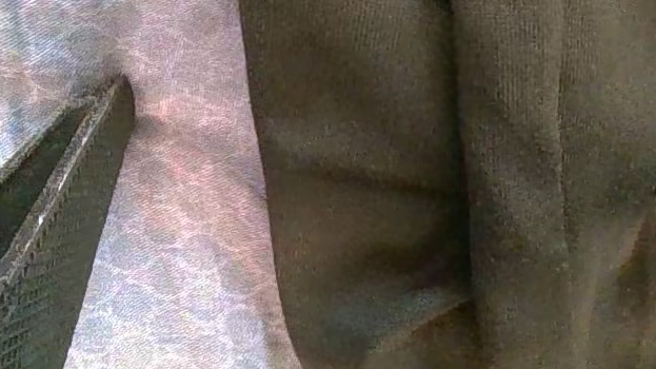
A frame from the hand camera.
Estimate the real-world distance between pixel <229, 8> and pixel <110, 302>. 5.1 cm
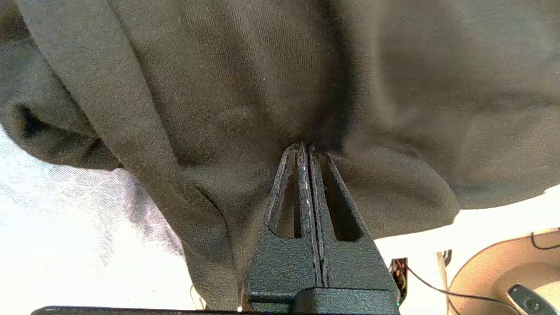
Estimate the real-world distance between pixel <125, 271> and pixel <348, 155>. 11.4 cm
